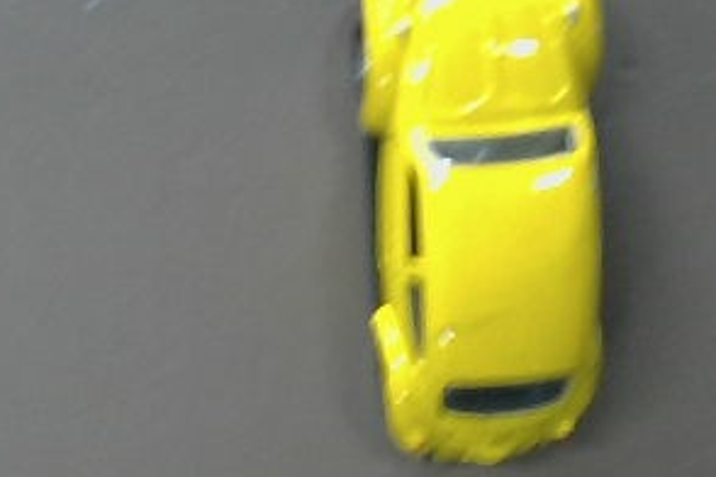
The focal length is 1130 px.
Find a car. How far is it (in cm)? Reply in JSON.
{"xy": [483, 45], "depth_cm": 22.5}
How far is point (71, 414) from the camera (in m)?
0.27
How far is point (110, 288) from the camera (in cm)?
26.2
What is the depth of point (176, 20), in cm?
24.9
